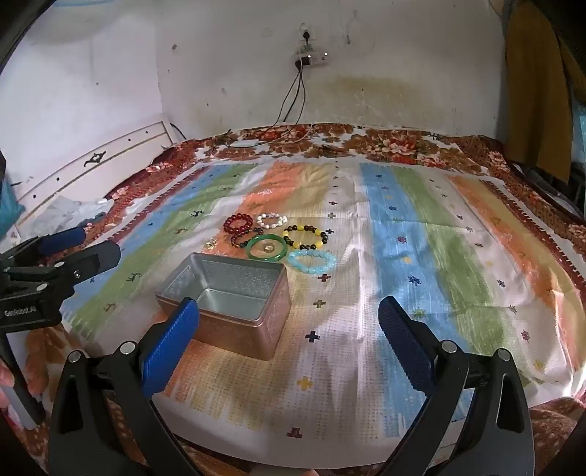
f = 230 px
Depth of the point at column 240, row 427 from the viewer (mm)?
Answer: 157 mm or so.
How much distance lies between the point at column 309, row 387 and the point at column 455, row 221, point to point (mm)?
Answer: Looks like 484 mm.
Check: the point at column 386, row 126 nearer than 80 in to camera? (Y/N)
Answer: Y.
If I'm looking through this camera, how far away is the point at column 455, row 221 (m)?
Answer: Somewhere near 0.435 m.
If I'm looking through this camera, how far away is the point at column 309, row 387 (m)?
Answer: Somewhere near 0.191 m.
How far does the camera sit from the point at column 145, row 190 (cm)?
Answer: Looks like 74.9 cm.
